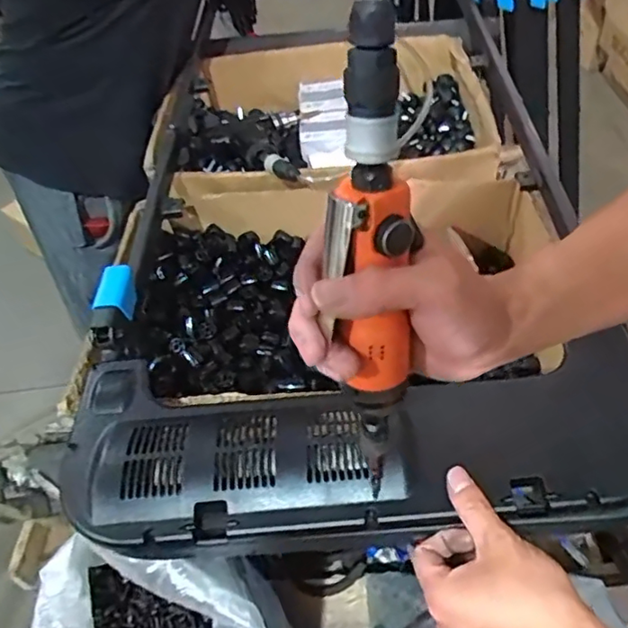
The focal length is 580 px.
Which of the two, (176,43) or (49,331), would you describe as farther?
(49,331)

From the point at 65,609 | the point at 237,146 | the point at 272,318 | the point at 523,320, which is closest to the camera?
the point at 523,320

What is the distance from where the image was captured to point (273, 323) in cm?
73.9

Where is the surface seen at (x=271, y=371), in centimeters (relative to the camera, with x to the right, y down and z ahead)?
(-5.0, 6.7, 69.0)

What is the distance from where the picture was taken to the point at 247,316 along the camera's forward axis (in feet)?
2.377

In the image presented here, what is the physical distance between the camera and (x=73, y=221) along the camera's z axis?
102.2cm

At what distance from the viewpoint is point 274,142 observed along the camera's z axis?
2.843 feet

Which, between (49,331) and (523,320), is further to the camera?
(49,331)

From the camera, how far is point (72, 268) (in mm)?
1113

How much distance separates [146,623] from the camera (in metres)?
0.570

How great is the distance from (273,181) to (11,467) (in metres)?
0.454

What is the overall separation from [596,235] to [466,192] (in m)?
0.453

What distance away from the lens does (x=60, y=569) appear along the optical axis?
496 millimetres

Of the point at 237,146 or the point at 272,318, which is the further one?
the point at 237,146

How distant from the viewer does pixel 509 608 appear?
0.349 meters

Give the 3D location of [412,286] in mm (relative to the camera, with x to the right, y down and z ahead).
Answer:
(46, -13, 265)

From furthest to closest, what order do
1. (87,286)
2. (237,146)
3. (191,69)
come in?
(87,286) > (191,69) > (237,146)

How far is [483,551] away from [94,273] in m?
0.906

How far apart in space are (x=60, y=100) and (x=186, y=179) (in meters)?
0.319

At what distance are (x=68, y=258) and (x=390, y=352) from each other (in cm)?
94.2

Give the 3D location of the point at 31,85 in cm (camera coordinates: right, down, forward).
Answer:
(-43.3, -35.0, 89.2)

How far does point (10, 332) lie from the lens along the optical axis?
1911 mm

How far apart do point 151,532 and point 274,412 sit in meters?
0.125
